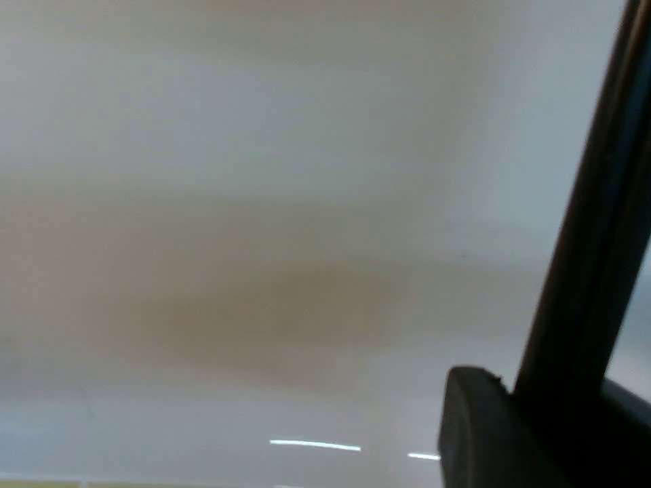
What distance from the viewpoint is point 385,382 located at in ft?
0.59

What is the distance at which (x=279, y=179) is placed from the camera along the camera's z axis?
133 millimetres

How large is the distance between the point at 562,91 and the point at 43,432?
6.19 inches

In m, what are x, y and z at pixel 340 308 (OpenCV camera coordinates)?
(0.004, 0.017, 0.159)

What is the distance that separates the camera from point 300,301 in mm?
157

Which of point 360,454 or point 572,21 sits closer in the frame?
point 572,21

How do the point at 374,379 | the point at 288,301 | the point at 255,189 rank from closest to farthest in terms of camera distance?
1. the point at 255,189
2. the point at 288,301
3. the point at 374,379

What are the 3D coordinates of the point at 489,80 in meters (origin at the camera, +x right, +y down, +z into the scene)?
(0.032, -0.032, 0.122)

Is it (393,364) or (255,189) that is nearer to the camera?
(255,189)

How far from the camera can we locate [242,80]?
118mm

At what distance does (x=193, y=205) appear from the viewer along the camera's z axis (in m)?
0.14

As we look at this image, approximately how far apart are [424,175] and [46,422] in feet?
0.41

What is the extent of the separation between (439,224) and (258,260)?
0.04 metres

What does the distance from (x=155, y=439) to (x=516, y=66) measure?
139 millimetres

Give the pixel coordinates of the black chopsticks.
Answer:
(615,204)

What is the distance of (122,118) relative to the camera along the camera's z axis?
121 millimetres

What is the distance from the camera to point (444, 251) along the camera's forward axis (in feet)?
0.49

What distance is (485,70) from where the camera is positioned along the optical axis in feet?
0.40
